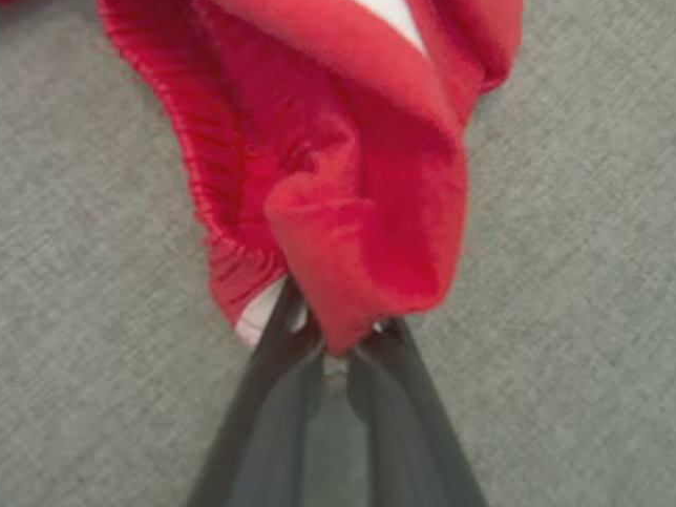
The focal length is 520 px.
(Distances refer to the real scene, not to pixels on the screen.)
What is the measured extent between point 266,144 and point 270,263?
0.95 inches

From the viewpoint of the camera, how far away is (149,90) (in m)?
0.10

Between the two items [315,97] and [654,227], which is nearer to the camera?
[315,97]

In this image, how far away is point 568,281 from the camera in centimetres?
10.8

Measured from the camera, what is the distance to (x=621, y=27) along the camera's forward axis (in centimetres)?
11.9

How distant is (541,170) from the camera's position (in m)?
0.11

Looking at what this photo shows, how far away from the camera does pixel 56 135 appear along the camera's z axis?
3.90 inches

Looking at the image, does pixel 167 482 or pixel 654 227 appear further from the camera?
pixel 654 227

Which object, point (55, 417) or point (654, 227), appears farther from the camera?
point (654, 227)

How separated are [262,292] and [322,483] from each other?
0.121 feet

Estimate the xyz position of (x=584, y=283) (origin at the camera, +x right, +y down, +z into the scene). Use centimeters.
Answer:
(5.2, 0.6, 10.9)

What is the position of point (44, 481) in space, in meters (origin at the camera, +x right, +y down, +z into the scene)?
(-0.052, 0.040, 0.088)

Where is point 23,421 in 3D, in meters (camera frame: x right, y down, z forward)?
(-0.056, 0.030, 0.089)

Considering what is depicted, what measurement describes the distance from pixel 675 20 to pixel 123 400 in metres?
0.15

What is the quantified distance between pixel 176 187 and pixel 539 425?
0.09 meters

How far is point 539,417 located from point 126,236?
88 mm

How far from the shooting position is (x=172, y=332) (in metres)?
0.10

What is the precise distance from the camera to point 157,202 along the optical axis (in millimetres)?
99

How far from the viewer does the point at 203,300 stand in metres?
0.10

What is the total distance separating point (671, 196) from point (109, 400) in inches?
4.91

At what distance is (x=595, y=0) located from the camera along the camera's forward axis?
12.0 centimetres
